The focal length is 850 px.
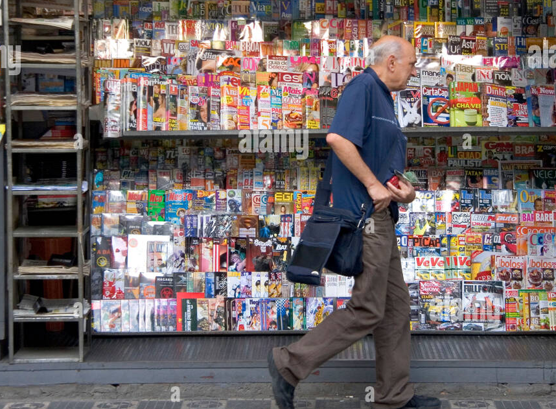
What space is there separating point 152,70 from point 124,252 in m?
1.17

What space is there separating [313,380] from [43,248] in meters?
1.86

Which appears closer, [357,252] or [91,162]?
[357,252]

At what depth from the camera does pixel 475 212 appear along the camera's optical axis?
5.45m

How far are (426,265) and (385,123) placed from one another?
1.48m

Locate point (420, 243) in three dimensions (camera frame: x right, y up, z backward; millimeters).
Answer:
(912, -248, -5463)

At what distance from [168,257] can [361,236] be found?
1.65 meters

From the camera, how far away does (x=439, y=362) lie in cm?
491

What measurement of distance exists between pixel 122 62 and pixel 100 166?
0.68 metres

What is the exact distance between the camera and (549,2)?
17.6 feet

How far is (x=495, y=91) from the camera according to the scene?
5328mm

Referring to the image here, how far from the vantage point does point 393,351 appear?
447 cm

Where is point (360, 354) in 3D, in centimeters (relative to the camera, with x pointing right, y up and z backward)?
(49, -89, -511)

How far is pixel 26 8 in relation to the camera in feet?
16.4

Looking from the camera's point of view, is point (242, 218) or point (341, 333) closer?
point (341, 333)

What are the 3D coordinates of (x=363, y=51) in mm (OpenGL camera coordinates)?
(543, 975, -5408)

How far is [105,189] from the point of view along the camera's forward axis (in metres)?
5.44

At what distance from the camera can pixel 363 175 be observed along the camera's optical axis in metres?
4.16

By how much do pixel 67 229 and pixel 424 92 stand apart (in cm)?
234

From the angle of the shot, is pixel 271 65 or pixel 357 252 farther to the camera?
pixel 271 65

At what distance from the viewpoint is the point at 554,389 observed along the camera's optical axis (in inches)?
191
